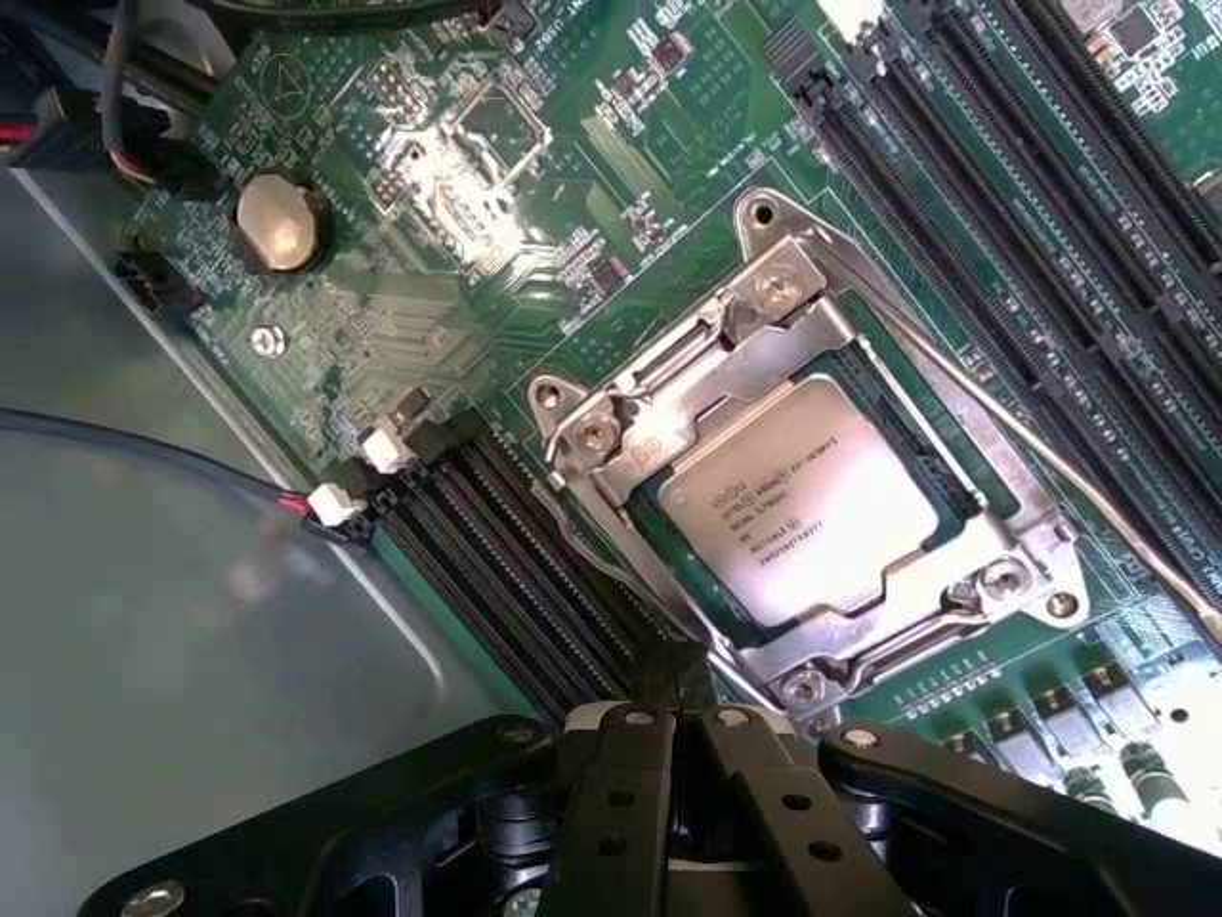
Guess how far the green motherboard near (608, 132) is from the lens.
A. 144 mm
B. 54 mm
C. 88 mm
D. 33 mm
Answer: A
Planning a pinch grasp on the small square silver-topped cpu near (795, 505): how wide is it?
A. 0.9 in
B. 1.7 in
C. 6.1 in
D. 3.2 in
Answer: B
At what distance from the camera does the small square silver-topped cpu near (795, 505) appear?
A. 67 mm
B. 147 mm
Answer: B
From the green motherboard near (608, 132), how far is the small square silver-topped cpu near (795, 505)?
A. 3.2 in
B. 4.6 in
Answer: A
